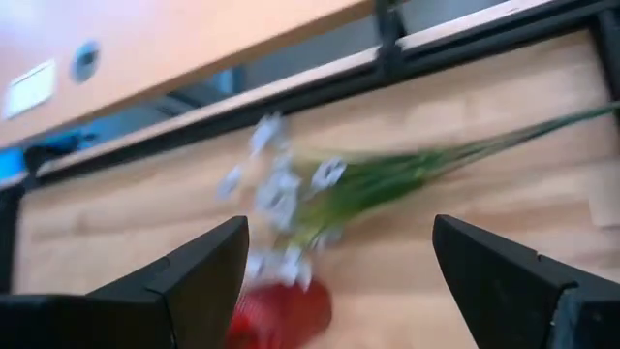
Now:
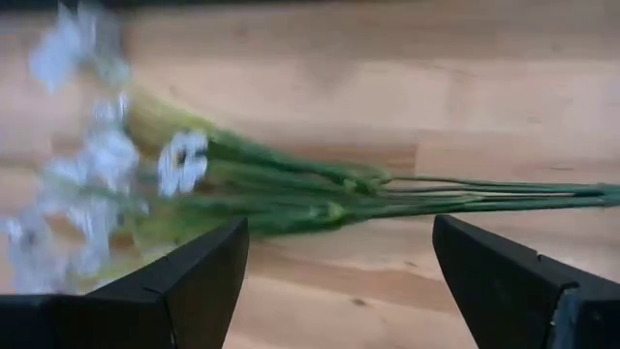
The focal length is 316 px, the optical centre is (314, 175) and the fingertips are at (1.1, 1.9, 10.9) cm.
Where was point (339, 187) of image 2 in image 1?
[417, 161]
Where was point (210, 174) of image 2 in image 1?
[346, 176]
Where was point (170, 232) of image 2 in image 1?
[320, 214]
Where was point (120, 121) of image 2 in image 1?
[289, 166]
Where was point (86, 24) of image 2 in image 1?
[274, 122]
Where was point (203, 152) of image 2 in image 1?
[342, 162]
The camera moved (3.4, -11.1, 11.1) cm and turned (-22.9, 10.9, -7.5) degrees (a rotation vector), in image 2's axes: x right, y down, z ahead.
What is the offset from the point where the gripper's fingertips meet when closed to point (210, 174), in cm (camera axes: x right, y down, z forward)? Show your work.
In image 1: (346, 176)
Lens distortion: small
With the camera's turn undone = (346, 176) rotated by (22.9, -10.9, 7.5) degrees = (294, 43)
Shift in y = 43 − 174 = -131 px
Pixels from centre = 43 − 175 = -132 px
Depth = (focal length × move down − pixels from centre × move ahead) ÷ shift = (316 × (-11.1) − (-132) × 11.1) ÷ (-131) = (-3507.6 − (-1465.2)) ÷ (-131) = -2042.4 ÷ (-131) = 15.6 cm
Right of the camera = (x − centre x) × depth ÷ focal length = (210 − 314) × 15.6 ÷ 316 = -5.1 cm
Down from the camera = (y − centre y) × depth ÷ focal length = (174 − 175) × 15.6 ÷ 316 = 0.0 cm
From the fingertips = (right, down, depth) − fingertips = (-5.1, 0.0, 15.6) − (1.1, 1.9, 10.9) = (-6.2, -1.9, 4.7) cm
Between the fingers? no
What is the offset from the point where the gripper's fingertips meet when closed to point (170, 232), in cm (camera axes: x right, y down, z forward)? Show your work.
In image 1: (320, 214)
Lens distortion: small
With the camera's turn undone = (320, 214) rotated by (22.9, -10.9, 7.5) degrees = (261, 81)
Shift in y = 81 − 232 = -151 px
Pixels from centre = 81 − 175 = -94 px
Depth = (focal length × move down − pixels from centre × move ahead) ÷ shift = (316 × (-11.1) − (-94) × 11.1) ÷ (-151) = (-3507.6 − (-1043.4)) ÷ (-151) = -2464.2 ÷ (-151) = 16.3 cm
Right of the camera = (x − centre x) × depth ÷ focal length = (170 − 314) × 16.3 ÷ 316 = -7.4 cm
Down from the camera = (y − centre y) × depth ÷ focal length = (232 − 175) × 16.3 ÷ 316 = 2.9 cm
From the fingertips = (right, down, depth) − fingertips = (-7.4, 2.9, 16.3) − (1.1, 1.9, 10.9) = (-8.5, 1.0, 5.4) cm
Between the fingers? no
